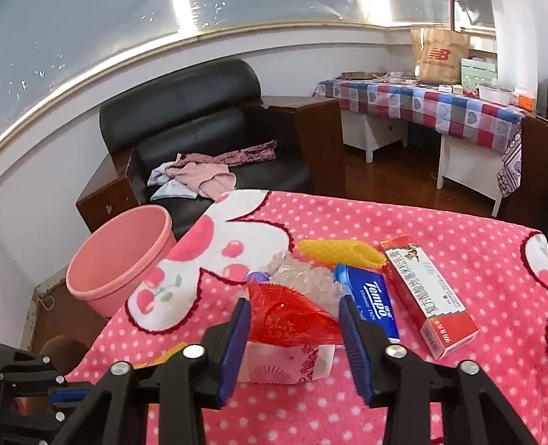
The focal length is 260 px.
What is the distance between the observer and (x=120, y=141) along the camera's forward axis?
98.6 centimetres

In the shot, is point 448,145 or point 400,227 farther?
point 448,145

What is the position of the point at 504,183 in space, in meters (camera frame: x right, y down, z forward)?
(0.959, -0.185, 0.741)

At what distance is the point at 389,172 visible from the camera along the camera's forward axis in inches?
56.97

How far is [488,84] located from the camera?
0.81m

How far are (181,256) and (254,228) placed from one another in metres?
0.11

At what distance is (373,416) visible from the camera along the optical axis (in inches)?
5.67

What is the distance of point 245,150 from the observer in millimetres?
1051

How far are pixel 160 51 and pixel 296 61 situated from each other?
866mm

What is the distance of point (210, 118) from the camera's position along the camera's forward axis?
3.704 ft

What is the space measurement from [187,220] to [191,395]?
729 mm

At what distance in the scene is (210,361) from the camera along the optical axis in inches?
3.00

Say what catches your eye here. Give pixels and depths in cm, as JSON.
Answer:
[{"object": "red plastic bag", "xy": [289, 316], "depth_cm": 13.3}, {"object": "pink bin", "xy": [121, 253], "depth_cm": 47.4}, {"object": "long box", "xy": [426, 292], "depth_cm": 19.7}, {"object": "blue tissue pack", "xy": [372, 300], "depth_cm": 20.0}]

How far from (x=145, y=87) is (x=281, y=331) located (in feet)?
4.31

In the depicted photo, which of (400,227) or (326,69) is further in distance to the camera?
(326,69)

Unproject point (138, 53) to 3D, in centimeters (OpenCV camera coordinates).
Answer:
(-70.1, -86.1, 95.6)

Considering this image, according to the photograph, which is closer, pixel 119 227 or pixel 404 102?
pixel 119 227

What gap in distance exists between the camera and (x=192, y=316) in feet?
0.87
